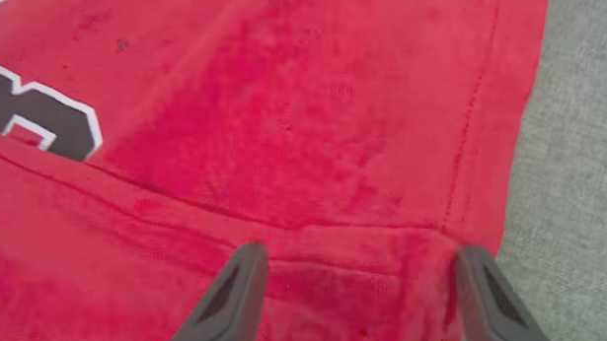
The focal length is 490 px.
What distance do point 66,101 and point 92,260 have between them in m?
0.06

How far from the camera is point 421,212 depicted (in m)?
0.14

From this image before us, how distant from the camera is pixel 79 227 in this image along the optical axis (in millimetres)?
147

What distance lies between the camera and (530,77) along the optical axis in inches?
5.99

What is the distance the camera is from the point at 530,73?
6.00 inches

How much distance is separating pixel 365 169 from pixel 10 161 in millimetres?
109

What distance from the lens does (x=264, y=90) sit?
0.15m

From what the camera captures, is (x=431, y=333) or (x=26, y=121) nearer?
(x=431, y=333)

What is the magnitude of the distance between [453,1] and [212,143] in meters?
0.09

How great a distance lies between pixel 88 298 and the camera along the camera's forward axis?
140 mm

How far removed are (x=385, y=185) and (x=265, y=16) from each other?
63 mm

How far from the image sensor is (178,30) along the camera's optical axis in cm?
17.1

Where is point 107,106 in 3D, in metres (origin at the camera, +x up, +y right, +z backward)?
(0.021, -0.064, -0.166)

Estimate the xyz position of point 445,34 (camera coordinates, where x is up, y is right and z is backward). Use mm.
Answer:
(44, 46, -154)

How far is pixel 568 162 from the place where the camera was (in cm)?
15.1

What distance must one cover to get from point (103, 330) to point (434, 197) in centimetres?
9.8

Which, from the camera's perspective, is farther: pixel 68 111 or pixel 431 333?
pixel 68 111

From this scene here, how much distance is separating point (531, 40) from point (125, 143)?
134mm

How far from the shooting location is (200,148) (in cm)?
15.2

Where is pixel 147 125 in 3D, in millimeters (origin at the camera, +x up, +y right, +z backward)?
(14, -47, -154)
